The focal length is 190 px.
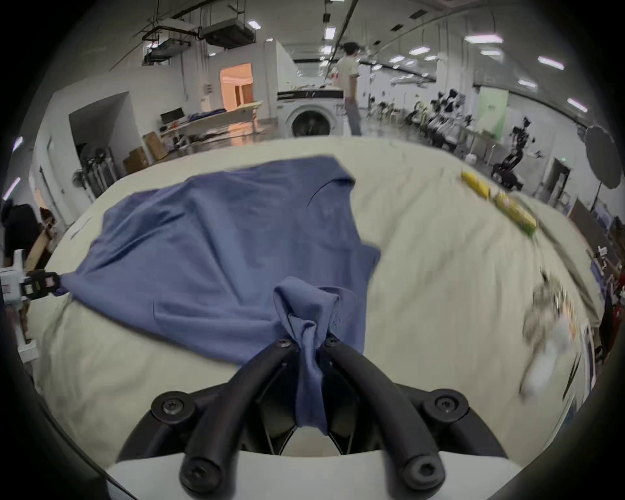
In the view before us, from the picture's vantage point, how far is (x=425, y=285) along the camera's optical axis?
7.17 inches

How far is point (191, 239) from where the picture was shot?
0.547 feet

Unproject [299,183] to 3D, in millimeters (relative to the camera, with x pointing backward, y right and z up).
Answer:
(-314, -24, 119)

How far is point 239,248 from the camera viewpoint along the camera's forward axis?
15.8 cm

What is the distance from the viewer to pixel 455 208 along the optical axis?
0.30 meters

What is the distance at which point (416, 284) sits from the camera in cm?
18.4

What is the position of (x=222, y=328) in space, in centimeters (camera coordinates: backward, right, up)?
(-10.6, -6.0, -5.1)

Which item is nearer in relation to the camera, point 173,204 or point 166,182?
point 173,204

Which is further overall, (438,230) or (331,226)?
(438,230)

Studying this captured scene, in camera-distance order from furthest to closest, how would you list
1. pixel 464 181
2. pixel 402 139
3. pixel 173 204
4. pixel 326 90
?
pixel 402 139 → pixel 326 90 → pixel 464 181 → pixel 173 204

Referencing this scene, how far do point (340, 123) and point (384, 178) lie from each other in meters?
1.42

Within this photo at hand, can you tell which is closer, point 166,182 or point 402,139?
point 166,182

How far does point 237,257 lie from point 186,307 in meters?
0.06

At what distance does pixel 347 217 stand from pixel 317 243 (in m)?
0.09

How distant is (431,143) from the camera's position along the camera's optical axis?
322.4cm

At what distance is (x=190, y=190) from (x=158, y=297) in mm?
279

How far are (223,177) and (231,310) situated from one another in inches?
10.85

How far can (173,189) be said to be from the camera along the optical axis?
1.022ft

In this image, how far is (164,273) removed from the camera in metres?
0.14

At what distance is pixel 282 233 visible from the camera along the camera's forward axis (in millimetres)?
171

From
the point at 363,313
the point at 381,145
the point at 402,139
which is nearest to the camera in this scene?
the point at 363,313

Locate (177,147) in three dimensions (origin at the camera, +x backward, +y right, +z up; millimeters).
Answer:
(-3968, -4022, 3065)

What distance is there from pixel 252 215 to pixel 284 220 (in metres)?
0.10
